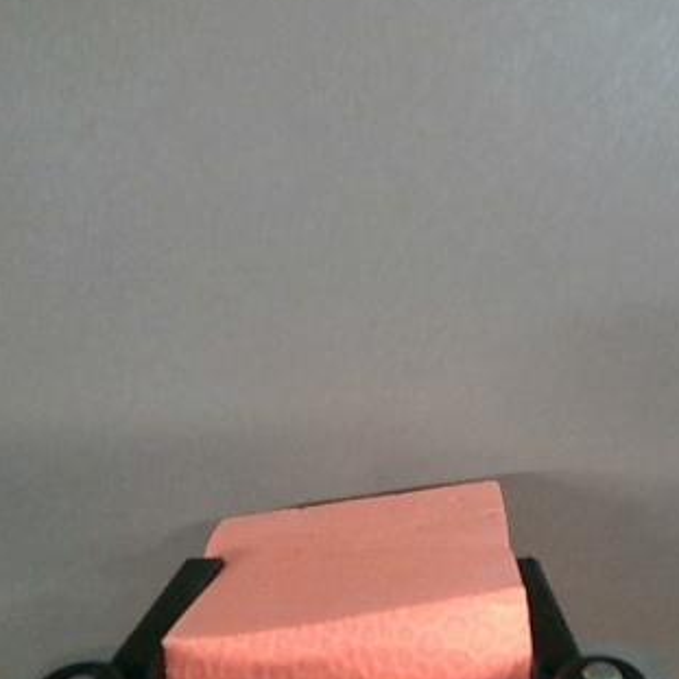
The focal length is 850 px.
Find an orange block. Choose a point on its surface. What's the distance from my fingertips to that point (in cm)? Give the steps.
Where the fingertips would meet: at (362, 592), depth ~ 16.4 cm
Orange block: at (352, 658), depth ~ 11.0 cm
Ahead = object depth - fingertip depth = 11.0 - 16.4 = -5.4 cm
Right of the fingertips ~ 0.2 cm
Down from the fingertips ~ -1.1 cm
Total distance = sqrt(ahead**2 + right**2 + down**2) = sqrt((-5.4)**2 + 0.2**2 + (-1.1)**2) = 5.5 cm
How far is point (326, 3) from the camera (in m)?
0.192
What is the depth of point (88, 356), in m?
0.199
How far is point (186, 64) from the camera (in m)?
0.194
